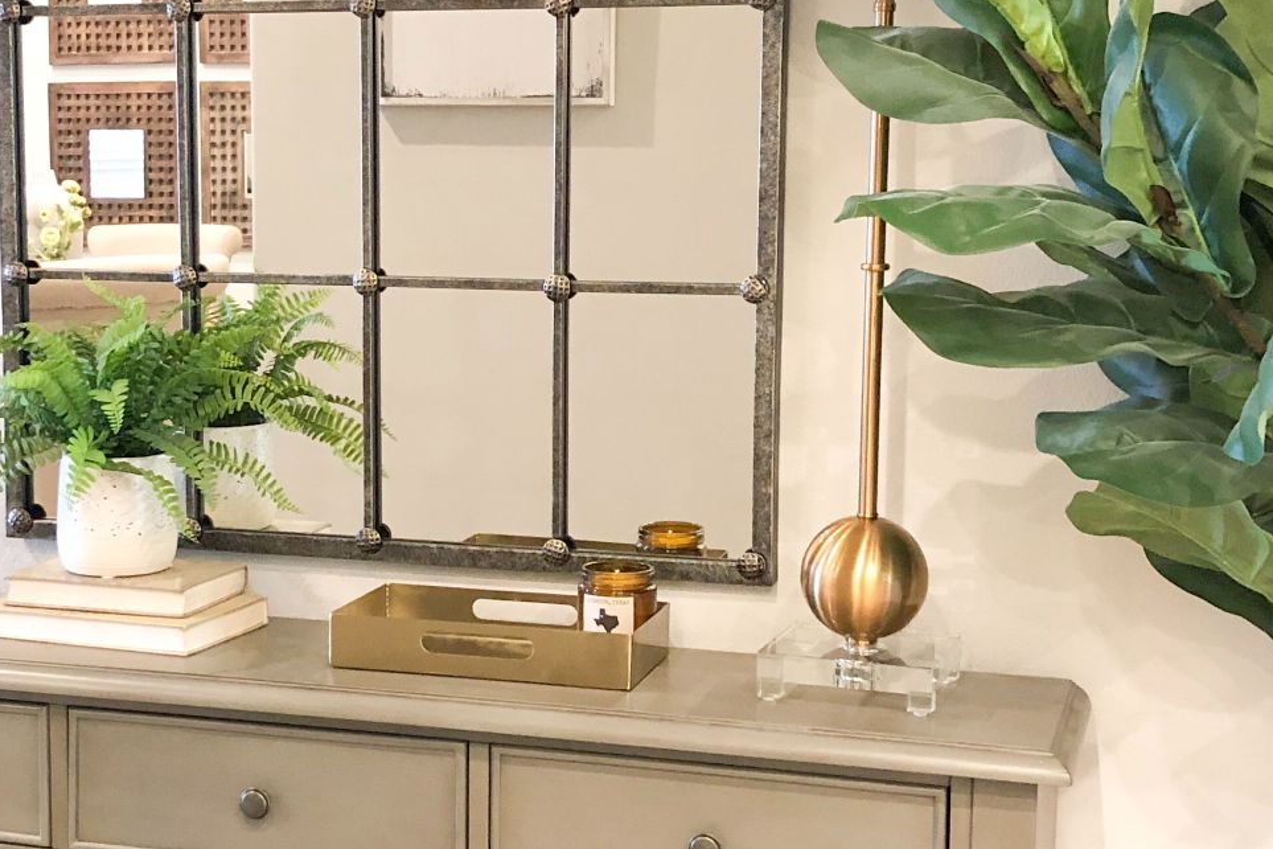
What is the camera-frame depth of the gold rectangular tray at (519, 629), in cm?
201.0
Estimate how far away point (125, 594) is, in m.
2.14
